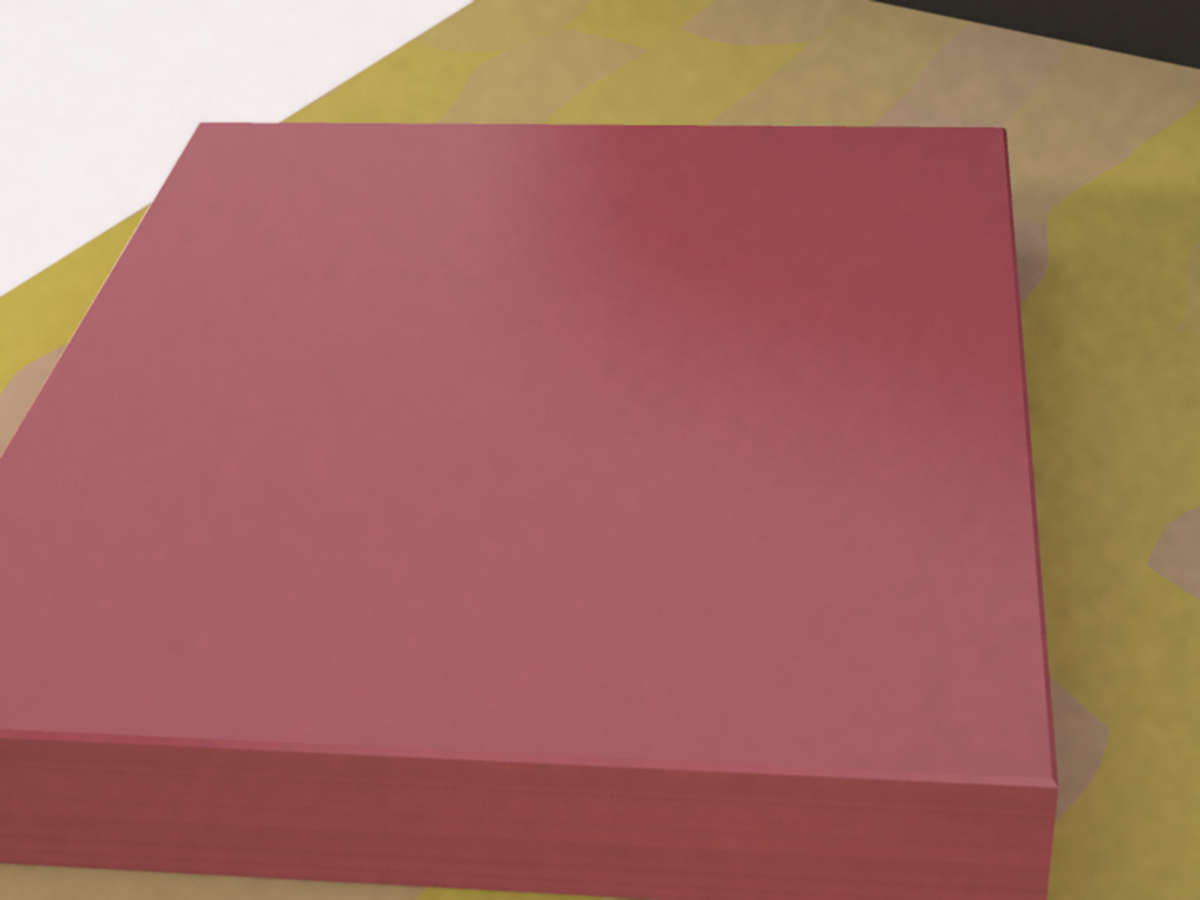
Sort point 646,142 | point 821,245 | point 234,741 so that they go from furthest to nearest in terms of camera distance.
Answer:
point 646,142
point 821,245
point 234,741

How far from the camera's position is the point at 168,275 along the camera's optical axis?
365 mm

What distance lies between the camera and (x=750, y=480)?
30.7 cm

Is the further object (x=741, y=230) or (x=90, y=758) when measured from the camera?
(x=741, y=230)

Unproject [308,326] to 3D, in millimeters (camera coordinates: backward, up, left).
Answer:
(-348, 21, 49)

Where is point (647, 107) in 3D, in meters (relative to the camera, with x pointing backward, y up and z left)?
(-0.464, 0.077, -0.011)

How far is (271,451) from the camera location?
0.320 m

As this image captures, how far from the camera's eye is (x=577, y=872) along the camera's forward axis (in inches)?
10.78

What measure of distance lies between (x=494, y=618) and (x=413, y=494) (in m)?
0.032

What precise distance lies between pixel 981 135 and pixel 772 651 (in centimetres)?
15.1

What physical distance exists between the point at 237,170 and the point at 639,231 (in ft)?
0.270

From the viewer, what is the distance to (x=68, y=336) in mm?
399

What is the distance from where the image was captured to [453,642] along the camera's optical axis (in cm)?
28.1

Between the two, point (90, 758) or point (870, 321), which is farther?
point (870, 321)

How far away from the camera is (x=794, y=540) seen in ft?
0.968

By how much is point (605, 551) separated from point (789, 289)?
0.075 meters

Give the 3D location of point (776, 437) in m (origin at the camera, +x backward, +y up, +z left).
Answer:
(-0.315, 0.002, -0.027)

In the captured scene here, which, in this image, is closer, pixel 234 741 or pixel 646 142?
pixel 234 741

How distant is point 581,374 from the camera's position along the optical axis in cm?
33.2

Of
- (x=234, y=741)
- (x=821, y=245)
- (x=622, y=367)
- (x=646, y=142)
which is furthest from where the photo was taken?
(x=646, y=142)

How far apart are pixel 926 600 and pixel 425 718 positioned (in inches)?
2.76

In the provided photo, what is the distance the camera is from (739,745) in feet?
0.860

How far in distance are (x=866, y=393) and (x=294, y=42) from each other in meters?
2.391
